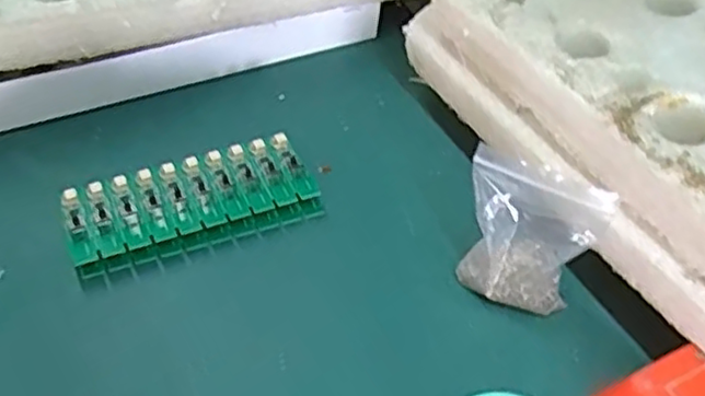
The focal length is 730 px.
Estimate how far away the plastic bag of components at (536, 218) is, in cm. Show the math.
Opposite edges: (473, 156), (616, 211)
True span ≈ 7.7 cm
Span in the image = √((616 − 473)² + (211 − 156)²) = 153 px
Distance = focal length × true span / span in the image = 730 × 7.7 / 153 = 36.7 cm
